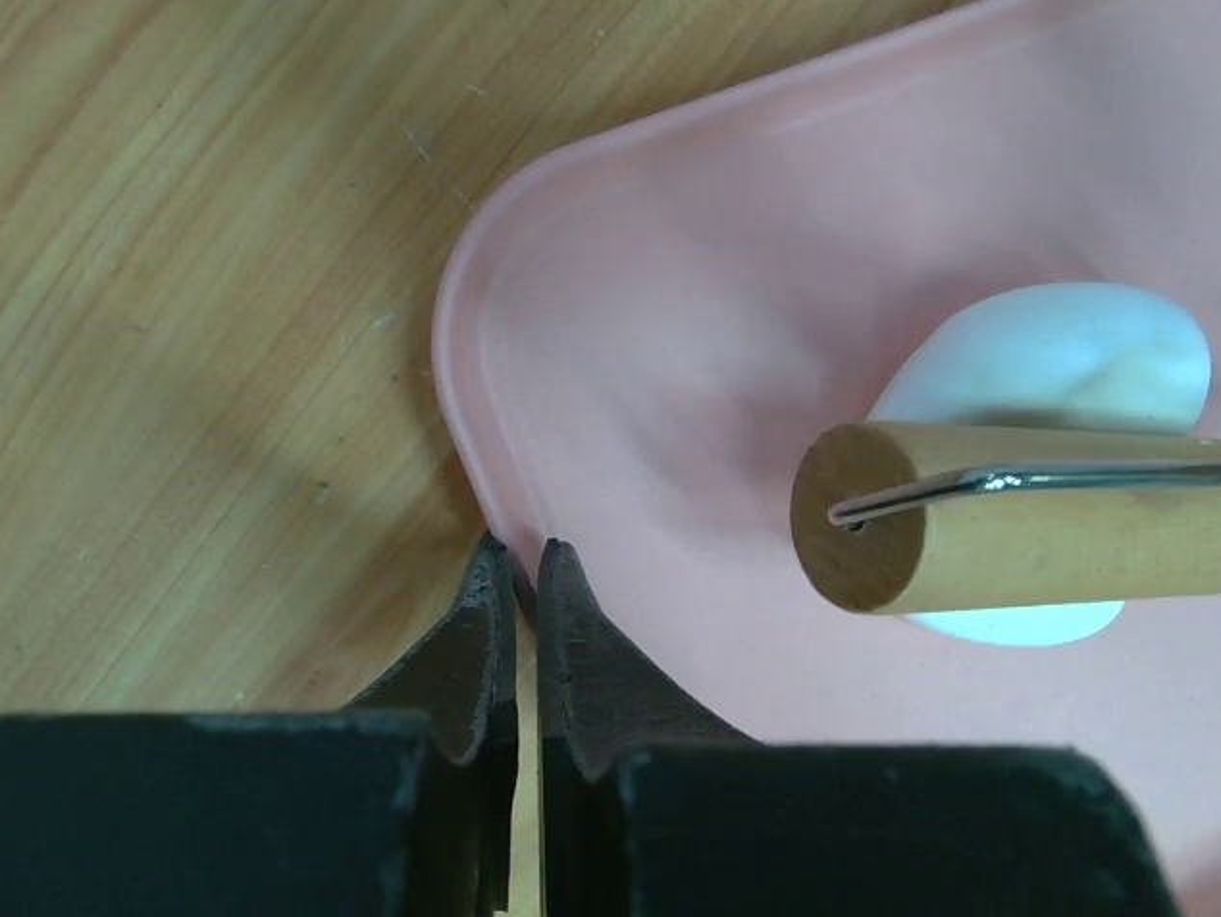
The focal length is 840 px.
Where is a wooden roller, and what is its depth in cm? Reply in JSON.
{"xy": [1116, 542], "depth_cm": 12.3}
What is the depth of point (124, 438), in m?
0.14
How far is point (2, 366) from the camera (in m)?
0.13
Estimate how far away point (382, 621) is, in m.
0.15
